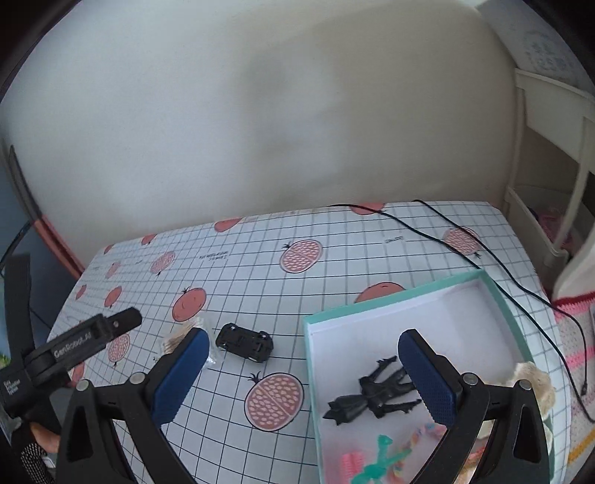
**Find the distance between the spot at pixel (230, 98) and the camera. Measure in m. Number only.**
0.347

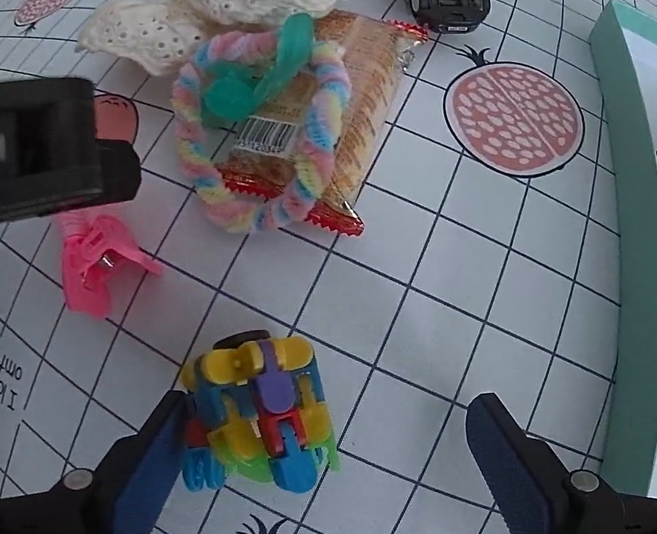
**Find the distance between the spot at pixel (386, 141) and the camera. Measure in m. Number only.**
0.154

